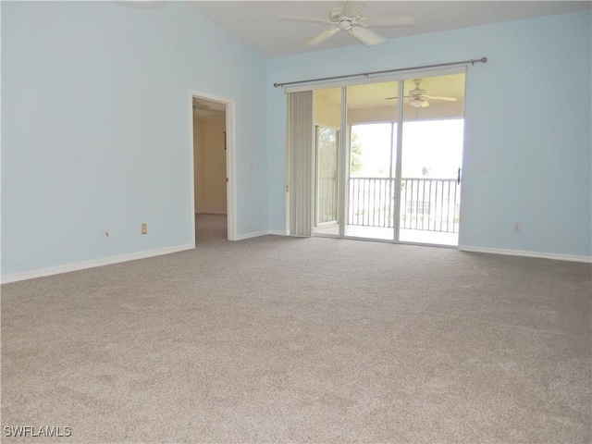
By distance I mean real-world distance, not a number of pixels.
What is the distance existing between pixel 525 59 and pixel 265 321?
4.31m

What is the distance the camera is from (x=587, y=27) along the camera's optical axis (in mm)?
4312

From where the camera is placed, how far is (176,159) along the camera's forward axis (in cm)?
496

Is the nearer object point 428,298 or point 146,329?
point 146,329

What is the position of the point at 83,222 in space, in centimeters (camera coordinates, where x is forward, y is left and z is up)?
(401, 210, 0)

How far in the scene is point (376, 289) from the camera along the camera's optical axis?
3.34 meters

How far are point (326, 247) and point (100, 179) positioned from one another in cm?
281

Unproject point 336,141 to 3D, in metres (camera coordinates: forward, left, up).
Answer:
(6.37, -0.63, 1.27)

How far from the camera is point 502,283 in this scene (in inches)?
140

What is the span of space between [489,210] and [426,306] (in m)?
2.67

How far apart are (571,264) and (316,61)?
4224mm

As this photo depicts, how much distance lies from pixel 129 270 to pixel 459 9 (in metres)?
4.51

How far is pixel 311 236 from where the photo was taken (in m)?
6.36

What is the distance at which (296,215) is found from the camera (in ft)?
21.2

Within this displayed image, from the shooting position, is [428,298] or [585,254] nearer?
[428,298]

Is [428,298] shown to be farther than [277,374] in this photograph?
Yes

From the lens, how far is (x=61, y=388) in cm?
175

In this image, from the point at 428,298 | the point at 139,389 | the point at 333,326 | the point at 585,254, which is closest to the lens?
the point at 139,389

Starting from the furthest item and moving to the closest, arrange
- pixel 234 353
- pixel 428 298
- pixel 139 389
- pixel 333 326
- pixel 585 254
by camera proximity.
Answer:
pixel 585 254 > pixel 428 298 > pixel 333 326 > pixel 234 353 > pixel 139 389

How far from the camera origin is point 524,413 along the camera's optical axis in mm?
1590

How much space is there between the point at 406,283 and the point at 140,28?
153 inches

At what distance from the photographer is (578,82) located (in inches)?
173

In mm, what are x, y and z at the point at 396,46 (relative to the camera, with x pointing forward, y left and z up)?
(5371, -1334, 2329)
